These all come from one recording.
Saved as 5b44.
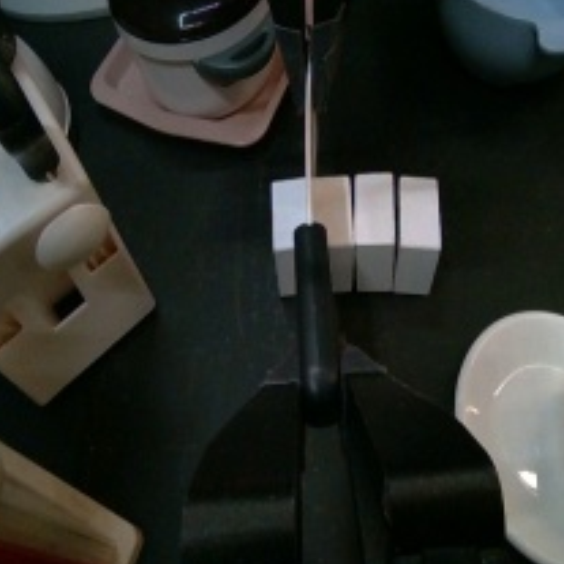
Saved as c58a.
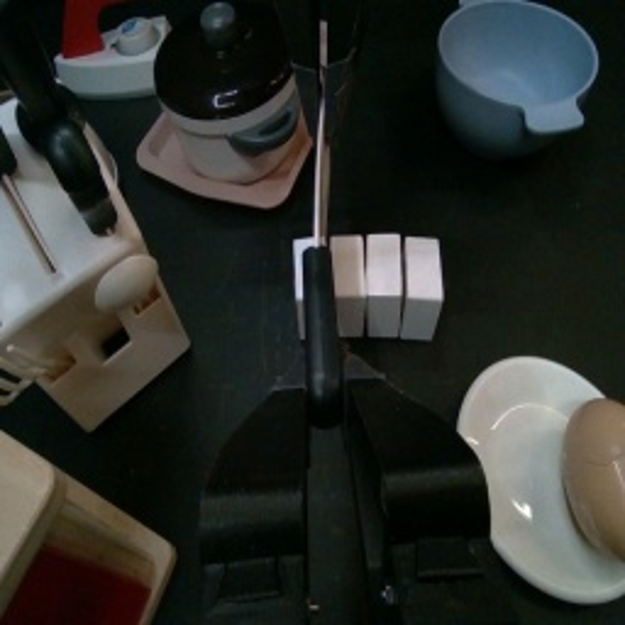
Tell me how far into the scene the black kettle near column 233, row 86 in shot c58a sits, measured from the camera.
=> Around 9.4 inches.
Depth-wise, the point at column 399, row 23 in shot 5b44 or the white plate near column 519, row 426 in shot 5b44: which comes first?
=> The white plate near column 519, row 426 in shot 5b44.
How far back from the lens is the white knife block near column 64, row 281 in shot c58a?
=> Around 5.4 inches.
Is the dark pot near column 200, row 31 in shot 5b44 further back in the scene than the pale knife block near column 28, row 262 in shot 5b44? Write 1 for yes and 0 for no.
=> 1
